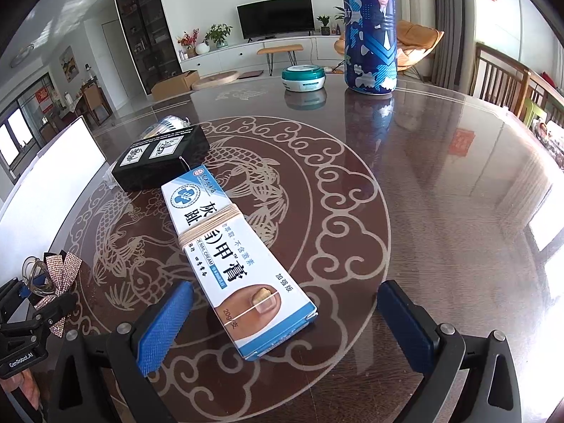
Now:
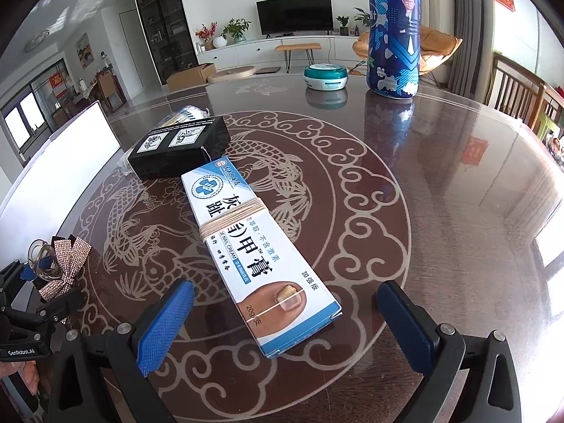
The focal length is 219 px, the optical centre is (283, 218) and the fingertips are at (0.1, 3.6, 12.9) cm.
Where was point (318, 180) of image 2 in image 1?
[295, 182]
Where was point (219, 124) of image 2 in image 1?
[197, 133]
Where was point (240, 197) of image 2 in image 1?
[216, 204]
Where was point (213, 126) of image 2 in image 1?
[191, 135]
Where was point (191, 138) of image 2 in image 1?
[170, 149]
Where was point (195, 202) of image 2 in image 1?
[174, 211]
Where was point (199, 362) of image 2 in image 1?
[187, 367]
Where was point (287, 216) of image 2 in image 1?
[264, 220]
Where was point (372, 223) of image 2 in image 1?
[350, 221]
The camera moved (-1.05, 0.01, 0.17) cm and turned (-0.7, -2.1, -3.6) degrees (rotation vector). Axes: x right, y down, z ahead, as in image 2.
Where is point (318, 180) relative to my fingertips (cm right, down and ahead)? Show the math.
Match in image 1: (295, 182)
Lens distortion: small
Corrected for the turn = (295, 182) rotated by (0.7, 2.1, 3.6) degrees = (305, 180)
Parallax in x = 305 - 318 = -13 px
Pixels from centre = 305 - 283 = 22 px
Depth = (focal length · move right - pixels from centre · move ahead) / parallax = (219 · (-1.05) - 22 · 0.17) / (-13) = (-229.95 - 3.74) / (-13) = -233.69 / (-13) = 18.0 cm
Right of the camera = (x - centre x) · depth / focal length = (318 - 283) · 18.0 / 219 = 2.9 cm
Down from the camera = (y - centre y) · depth / focal length = (180 - 218) · 18.0 / 219 = -3.1 cm
Offset = (right, down, depth) - fingertips = (2.9, -3.1, 18.0) - (0.1, 3.6, 12.9) = (2.8, -6.7, 5.1) cm
If I closed now, would that point be between the fingertips? no
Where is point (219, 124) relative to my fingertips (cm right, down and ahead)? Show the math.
Match in image 1: (197, 133)
Lens distortion: too large to triangulate
Estimated depth ≈ 20.2 cm
Right of the camera ≈ -6.6 cm
Down from the camera ≈ -9.5 cm
Offset = (right, down, depth) - fingertips = (-6.6, -9.5, 20.2) - (0.1, 3.6, 12.9) = (-6.7, -13.1, 7.3) cm
If I closed now, would that point be between the fingertips? no
